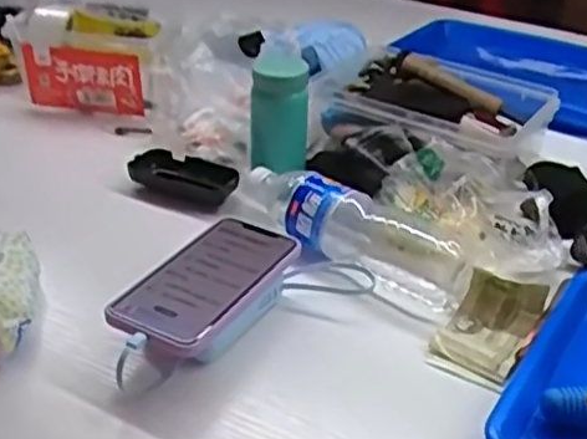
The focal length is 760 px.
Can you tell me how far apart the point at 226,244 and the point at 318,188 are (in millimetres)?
109

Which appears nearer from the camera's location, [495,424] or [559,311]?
[495,424]

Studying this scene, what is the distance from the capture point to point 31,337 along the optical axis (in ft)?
1.853

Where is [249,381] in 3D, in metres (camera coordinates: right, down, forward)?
(-0.033, 0.120, 0.569)

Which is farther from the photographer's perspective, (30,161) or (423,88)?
(30,161)

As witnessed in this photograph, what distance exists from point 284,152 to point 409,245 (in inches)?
7.48

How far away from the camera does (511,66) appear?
1.208 m

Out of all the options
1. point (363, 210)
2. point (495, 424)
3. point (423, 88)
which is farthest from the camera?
point (423, 88)

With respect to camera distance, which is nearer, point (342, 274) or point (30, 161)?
point (342, 274)

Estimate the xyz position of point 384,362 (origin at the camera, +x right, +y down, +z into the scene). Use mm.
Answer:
(70, 109, 580)

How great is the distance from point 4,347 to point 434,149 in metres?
0.397

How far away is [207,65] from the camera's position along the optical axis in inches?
33.61

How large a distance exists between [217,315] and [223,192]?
249 mm

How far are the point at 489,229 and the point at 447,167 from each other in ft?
0.231

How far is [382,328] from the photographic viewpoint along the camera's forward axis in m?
0.613

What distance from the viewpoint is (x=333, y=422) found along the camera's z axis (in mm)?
534

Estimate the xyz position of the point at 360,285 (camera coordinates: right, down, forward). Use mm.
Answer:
(56, 56, 642)

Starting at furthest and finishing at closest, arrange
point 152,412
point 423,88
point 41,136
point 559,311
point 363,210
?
point 41,136 → point 423,88 → point 363,210 → point 559,311 → point 152,412

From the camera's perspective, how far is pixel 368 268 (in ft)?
2.217

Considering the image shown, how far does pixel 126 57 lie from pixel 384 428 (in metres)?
0.599

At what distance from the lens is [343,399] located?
1.803 ft

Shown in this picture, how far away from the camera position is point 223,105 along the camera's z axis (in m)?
0.847

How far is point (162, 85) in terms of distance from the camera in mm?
1018
